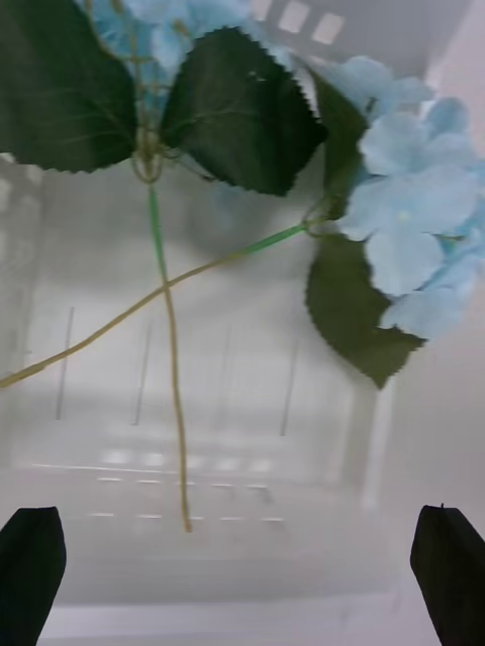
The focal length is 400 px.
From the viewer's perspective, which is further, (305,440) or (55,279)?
(305,440)

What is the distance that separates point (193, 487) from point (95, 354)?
0.114m

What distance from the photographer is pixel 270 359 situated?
0.978 feet

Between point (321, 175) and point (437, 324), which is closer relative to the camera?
point (437, 324)

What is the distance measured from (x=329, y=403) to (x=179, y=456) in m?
0.122

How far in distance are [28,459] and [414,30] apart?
388mm

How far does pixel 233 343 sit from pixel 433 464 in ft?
0.698

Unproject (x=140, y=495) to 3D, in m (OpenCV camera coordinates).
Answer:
(-0.066, 0.115, 0.262)

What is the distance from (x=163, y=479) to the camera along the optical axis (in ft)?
0.892

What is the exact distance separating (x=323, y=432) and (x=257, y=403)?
61 millimetres

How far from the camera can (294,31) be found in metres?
0.270

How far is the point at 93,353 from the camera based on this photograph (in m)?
0.270

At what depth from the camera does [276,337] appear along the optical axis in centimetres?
29.9

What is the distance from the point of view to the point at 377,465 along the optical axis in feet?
1.089

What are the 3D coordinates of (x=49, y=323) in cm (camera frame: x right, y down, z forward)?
(-12.7, 0.0, 26.2)

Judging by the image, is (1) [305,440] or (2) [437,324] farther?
(1) [305,440]

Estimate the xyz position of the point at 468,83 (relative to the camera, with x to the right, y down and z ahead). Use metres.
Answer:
(0.195, -0.206, 0.336)

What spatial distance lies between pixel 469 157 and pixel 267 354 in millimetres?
183

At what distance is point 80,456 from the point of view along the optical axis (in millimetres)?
265

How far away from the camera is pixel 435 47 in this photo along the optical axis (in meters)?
0.279

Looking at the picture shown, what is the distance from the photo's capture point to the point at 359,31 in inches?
10.49

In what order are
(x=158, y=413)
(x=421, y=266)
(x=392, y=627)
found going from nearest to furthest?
(x=421, y=266) < (x=158, y=413) < (x=392, y=627)

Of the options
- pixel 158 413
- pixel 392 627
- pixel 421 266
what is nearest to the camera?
pixel 421 266
